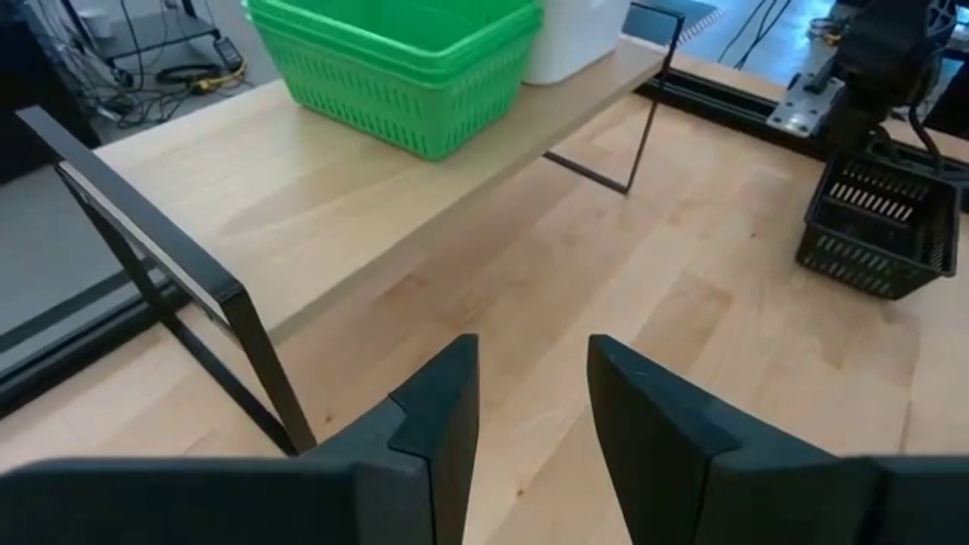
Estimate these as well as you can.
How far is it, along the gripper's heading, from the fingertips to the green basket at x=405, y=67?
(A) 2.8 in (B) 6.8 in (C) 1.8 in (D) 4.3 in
B

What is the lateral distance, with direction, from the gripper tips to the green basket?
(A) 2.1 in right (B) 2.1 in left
B

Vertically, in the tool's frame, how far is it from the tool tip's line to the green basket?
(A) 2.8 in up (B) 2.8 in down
A

